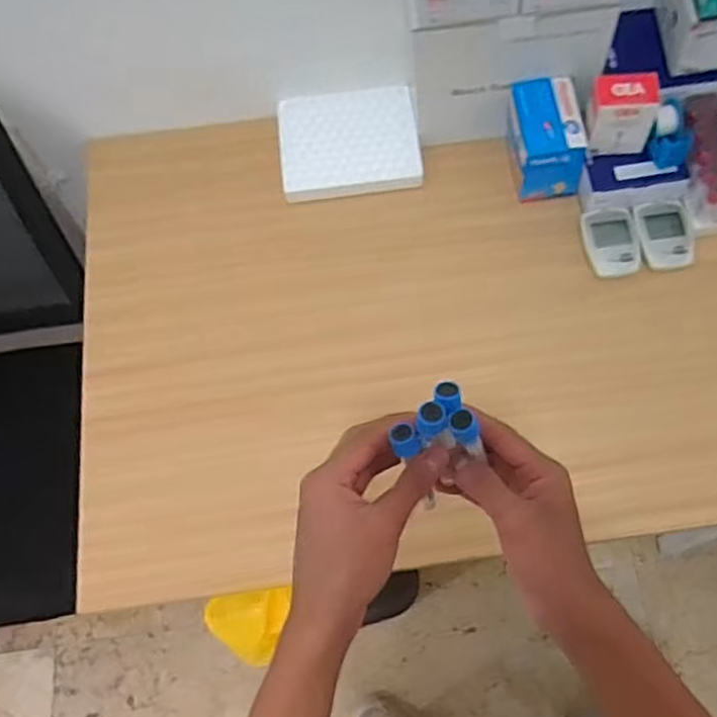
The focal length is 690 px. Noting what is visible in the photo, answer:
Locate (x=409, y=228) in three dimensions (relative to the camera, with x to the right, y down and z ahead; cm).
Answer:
(6.4, -15.8, 85.7)

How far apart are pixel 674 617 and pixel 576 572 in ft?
3.38

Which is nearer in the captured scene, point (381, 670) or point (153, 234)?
point (153, 234)

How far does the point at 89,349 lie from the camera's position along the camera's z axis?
81.3 centimetres

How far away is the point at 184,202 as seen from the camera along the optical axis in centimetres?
85.1

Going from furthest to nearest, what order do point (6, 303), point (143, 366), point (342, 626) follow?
1. point (6, 303)
2. point (143, 366)
3. point (342, 626)

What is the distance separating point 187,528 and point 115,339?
0.23 metres

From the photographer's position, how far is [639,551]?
1.27 m

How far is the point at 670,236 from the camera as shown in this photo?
0.79m

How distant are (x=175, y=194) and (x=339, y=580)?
1.988 feet

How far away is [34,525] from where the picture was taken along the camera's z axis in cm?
125.6

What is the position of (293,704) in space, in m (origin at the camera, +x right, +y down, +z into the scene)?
(-0.034, 0.182, 0.357)

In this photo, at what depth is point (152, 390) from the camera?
811 mm

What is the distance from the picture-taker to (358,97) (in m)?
0.89

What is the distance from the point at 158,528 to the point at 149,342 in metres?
0.21

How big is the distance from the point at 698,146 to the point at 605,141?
0.10 m

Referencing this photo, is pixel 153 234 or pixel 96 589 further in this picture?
pixel 153 234

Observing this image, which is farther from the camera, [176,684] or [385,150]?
[176,684]

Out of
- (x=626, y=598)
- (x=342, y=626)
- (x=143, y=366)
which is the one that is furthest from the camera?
(x=626, y=598)

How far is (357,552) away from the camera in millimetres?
378

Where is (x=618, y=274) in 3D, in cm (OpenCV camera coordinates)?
(29.6, -9.5, 76.9)

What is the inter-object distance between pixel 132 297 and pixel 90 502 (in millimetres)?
235

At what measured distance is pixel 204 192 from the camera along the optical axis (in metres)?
0.85
